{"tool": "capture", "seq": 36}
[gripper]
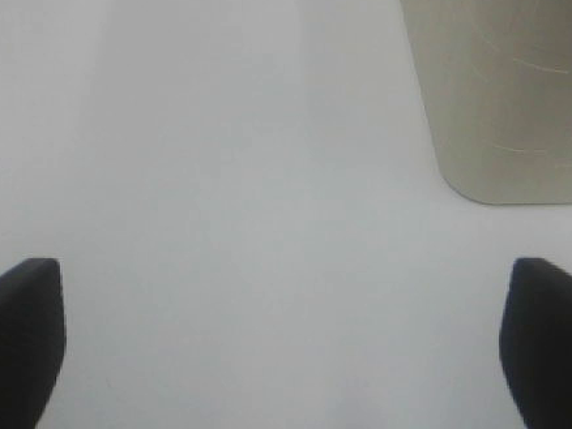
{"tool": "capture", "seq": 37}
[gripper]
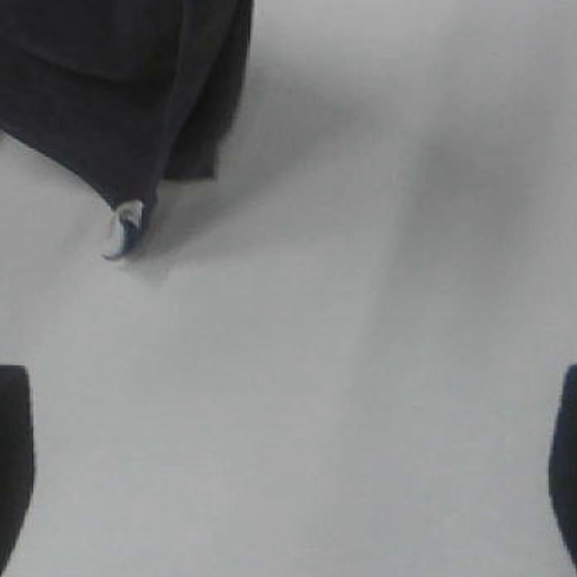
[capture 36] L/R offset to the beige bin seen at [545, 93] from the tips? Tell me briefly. Best guess: 0.132 m to the right.
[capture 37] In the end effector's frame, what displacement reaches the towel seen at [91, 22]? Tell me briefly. The fingertips need to go 0.103 m to the left, 0.004 m up and 0.366 m forward.
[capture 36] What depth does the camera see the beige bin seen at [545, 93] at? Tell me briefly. 0.320 m or so.
